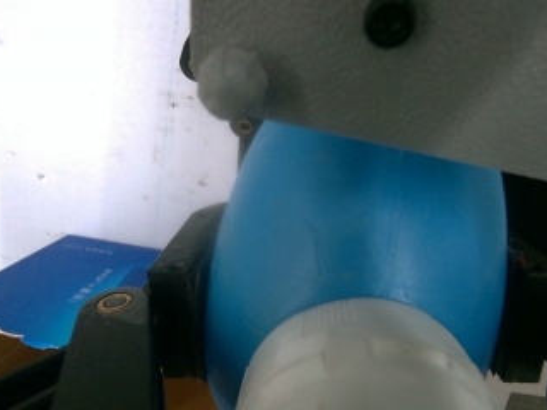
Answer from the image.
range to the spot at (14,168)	0.373 m
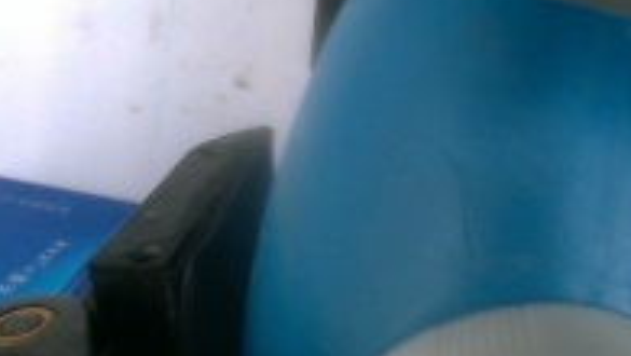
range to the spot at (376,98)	0.068 m
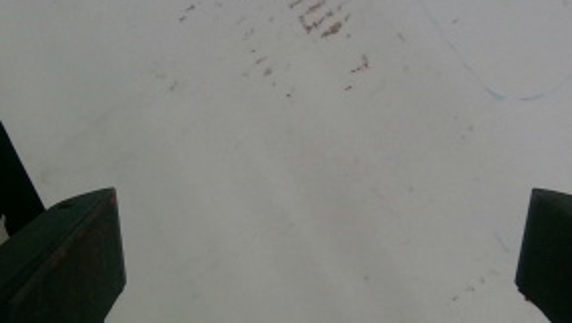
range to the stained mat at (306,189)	0.295 m
